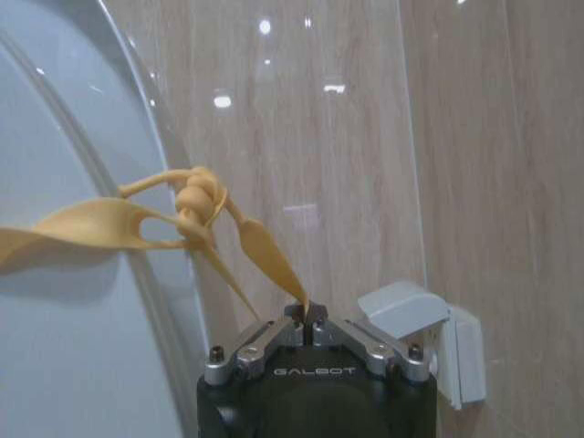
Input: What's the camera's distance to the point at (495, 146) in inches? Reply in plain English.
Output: Seen from the camera, the point at (495, 146) lies at a depth of 14.2 inches.
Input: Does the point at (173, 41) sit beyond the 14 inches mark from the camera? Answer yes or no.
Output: Yes
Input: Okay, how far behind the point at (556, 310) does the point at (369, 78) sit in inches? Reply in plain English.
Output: The point at (369, 78) is farther from the camera than the point at (556, 310) by 10.7 inches.
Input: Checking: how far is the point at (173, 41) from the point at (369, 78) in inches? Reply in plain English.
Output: The straight-line distance between the point at (173, 41) and the point at (369, 78) is 15.0 inches.
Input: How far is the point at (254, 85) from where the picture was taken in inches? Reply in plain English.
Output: The distance from the camera to the point at (254, 85) is 22.3 inches.
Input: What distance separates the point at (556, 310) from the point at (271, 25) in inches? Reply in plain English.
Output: Measured in 3D, the distance from the point at (556, 310) to the point at (271, 25) is 21.7 inches.
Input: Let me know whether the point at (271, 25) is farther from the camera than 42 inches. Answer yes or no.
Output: No
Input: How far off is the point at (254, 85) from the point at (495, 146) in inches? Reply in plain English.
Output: The real-world distance between the point at (495, 146) and the point at (254, 85) is approximately 16.0 inches.
